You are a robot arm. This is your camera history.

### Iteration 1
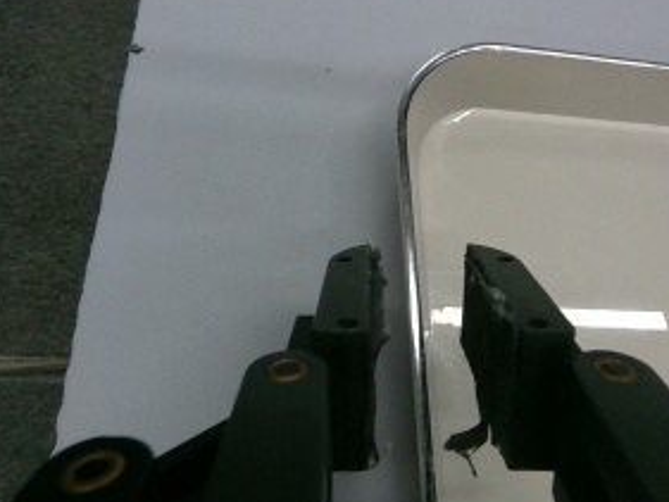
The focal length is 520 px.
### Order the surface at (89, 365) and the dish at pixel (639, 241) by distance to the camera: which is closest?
The surface at (89, 365)

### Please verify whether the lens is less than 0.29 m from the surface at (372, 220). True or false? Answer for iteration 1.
True

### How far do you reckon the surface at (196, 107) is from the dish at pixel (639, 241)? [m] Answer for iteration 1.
Approximately 0.130 m


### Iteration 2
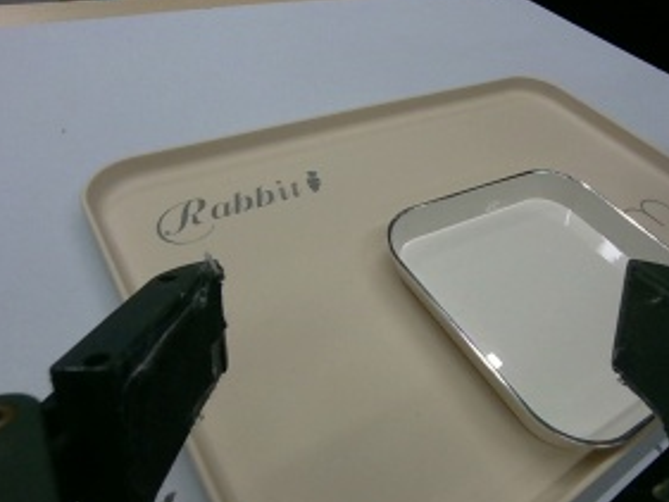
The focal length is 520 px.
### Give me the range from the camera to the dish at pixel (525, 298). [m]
Approximately 0.272 m

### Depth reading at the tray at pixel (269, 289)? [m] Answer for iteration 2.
Approximately 0.262 m

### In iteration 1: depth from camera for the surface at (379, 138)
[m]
Approximately 0.144 m

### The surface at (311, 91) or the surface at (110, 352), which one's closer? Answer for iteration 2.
The surface at (110, 352)

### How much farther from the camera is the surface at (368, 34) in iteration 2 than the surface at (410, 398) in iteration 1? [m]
0.402 m

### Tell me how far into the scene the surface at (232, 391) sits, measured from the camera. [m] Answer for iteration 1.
Approximately 0.119 m

